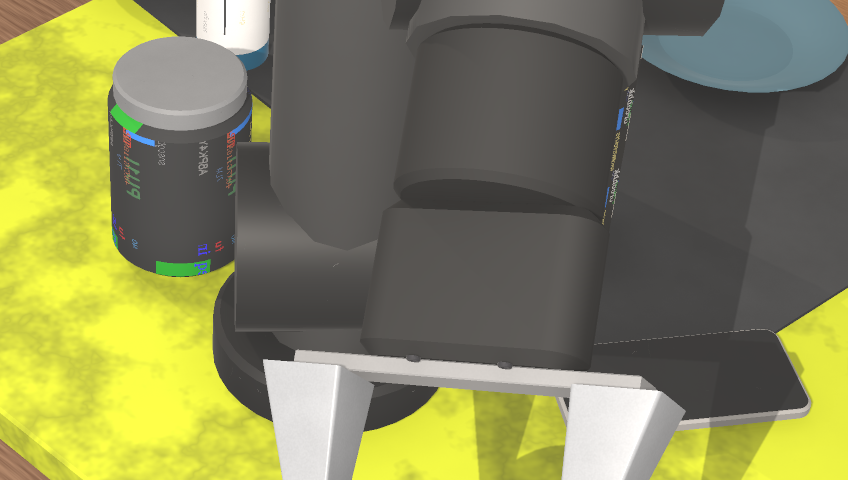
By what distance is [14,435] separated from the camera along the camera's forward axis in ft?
3.655

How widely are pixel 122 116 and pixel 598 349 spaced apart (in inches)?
12.62

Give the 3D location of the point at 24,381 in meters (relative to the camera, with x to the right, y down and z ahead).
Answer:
(-0.235, 0.083, 1.132)

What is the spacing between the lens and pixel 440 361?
658 mm

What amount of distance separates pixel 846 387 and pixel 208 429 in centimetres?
39.2

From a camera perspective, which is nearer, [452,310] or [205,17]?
[452,310]

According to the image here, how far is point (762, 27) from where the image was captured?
1471 mm

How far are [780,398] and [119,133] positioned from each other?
0.427 metres

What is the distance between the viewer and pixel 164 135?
113.6 centimetres

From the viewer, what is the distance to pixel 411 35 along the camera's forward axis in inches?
26.92

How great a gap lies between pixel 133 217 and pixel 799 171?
47.0 centimetres

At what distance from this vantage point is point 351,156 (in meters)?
1.007

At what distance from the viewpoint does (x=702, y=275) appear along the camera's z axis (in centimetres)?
124.9

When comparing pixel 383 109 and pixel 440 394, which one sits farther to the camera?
pixel 440 394

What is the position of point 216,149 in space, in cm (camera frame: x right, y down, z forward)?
(-12.4, -5.4, 114.8)

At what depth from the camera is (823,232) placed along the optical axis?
1.293 m

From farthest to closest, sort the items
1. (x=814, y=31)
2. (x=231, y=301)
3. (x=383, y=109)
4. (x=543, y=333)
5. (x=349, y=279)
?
(x=814, y=31), (x=231, y=301), (x=349, y=279), (x=383, y=109), (x=543, y=333)
